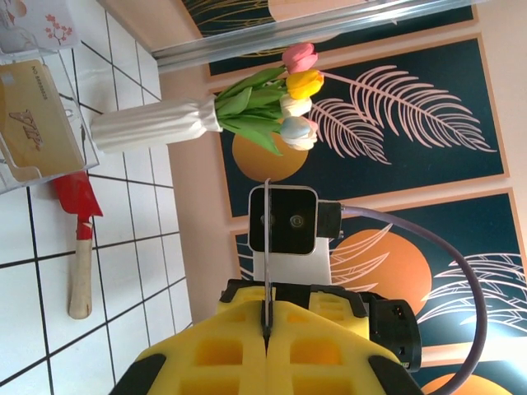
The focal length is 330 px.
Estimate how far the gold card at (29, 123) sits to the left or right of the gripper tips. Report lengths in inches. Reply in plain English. Measured sideways from the fingers, the position of the gold card at (29, 123) is 7 in to the left.
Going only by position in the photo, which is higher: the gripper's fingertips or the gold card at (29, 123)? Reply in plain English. In the photo, the gold card at (29, 123) appears higher than the gripper's fingertips.
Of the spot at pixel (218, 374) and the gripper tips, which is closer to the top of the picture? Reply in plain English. The gripper tips are nearer the top of the picture than the spot at pixel (218, 374).
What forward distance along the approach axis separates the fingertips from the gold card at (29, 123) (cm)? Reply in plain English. Ignoring sideways offset, the gold card at (29, 123) is ahead of the fingertips along the gripper's pointing direction by 19 cm.
